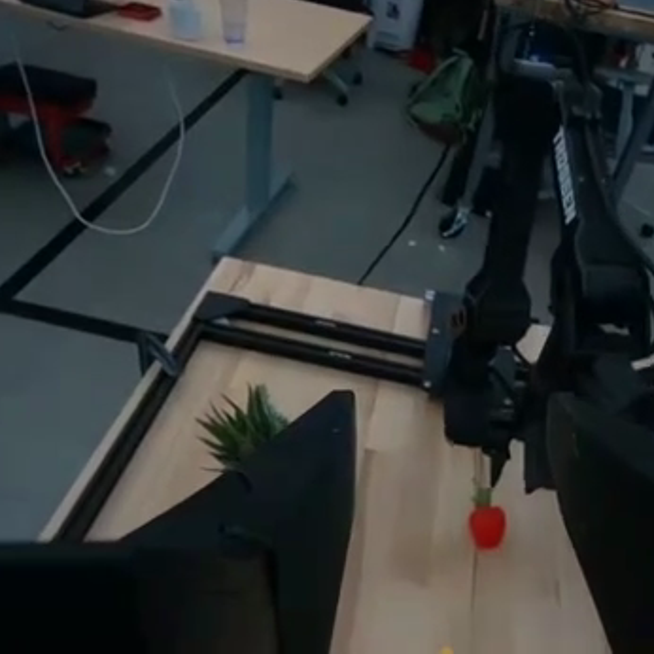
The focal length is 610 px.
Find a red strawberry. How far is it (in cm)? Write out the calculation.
Position in the image: (488, 518)
Opposite edges: (487, 488), (487, 549)
Size in pixels = 549 − 488 = 61 px
Actual size ≈ 6.3 cm
Distance from the camera = focal length × actual size / size in pixels = 610 × 6.3 / 61 = 63.0 cm
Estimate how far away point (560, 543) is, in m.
0.68
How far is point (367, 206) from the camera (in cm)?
289.6
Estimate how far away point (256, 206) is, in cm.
257.6
